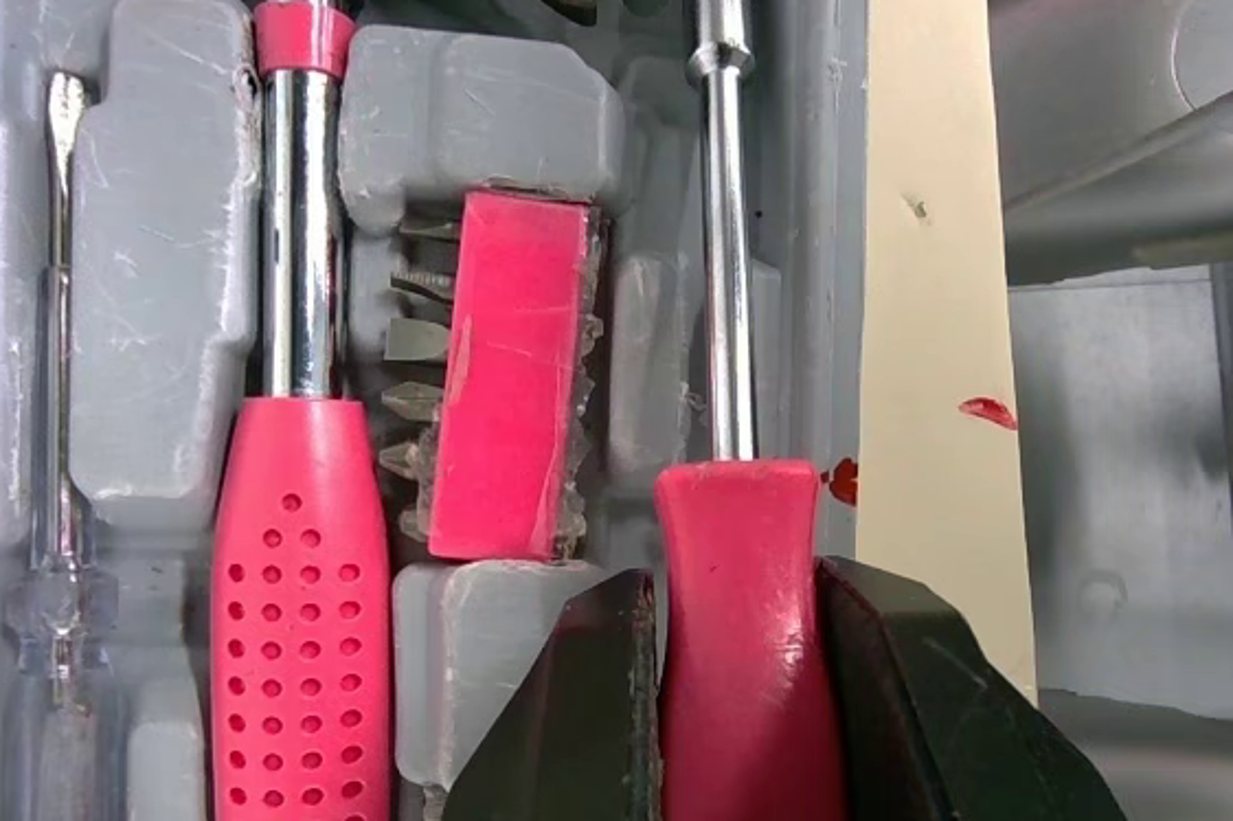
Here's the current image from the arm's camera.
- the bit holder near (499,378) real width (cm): 1.6
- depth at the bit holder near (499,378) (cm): 10.3
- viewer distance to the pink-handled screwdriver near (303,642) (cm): 10.1
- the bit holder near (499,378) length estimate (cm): 4.5
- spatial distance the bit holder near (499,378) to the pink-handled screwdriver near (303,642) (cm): 3.9
